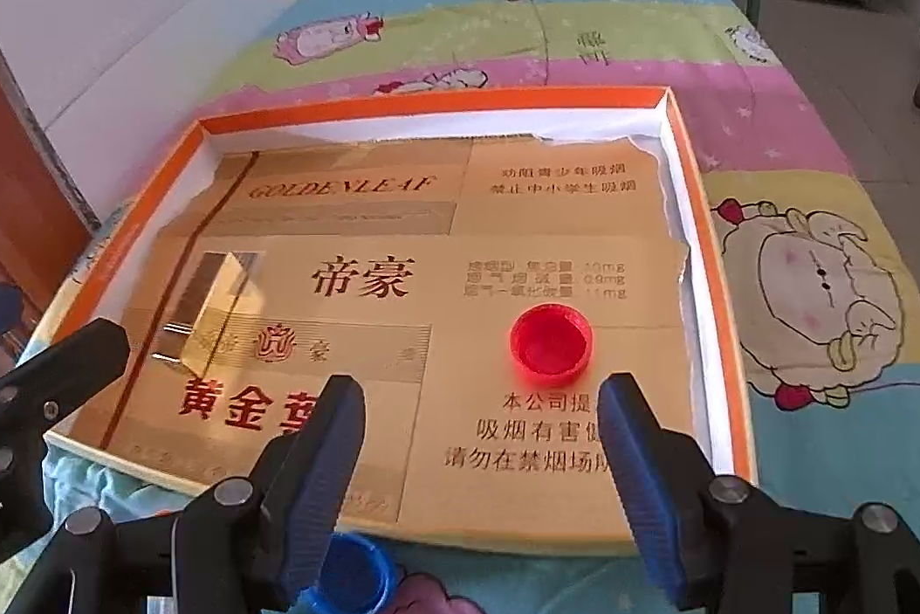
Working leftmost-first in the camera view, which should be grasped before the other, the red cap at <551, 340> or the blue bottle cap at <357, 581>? the blue bottle cap
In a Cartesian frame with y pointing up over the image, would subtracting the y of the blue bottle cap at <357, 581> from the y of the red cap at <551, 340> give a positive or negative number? positive
